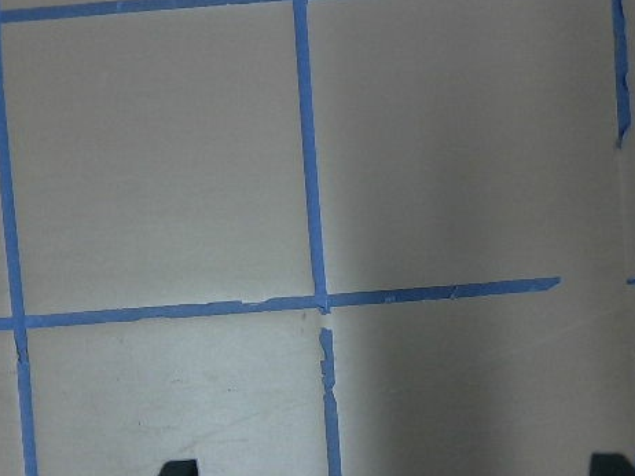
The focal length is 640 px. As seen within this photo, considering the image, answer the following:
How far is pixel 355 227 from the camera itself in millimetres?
499

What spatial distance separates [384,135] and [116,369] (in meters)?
0.280

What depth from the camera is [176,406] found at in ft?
1.669

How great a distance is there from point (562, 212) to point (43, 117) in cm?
41.3

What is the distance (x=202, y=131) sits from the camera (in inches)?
19.79

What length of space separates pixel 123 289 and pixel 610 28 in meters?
0.431

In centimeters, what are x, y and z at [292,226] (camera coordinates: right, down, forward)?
(-2.0, -0.9, 50.1)

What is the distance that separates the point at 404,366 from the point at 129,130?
28.4 centimetres

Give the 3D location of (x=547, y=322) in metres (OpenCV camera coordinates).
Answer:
(0.180, 0.066, 0.493)

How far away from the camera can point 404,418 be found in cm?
50.0

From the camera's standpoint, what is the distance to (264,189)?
50.1 centimetres

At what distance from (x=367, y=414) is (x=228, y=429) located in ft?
0.363

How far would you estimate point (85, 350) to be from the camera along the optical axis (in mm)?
511

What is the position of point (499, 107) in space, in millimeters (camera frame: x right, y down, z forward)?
(141, -101, 491)

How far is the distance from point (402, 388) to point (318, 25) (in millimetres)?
291

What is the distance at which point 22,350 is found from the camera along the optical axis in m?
0.514

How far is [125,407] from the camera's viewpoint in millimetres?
511

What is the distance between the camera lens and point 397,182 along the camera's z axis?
0.496 m
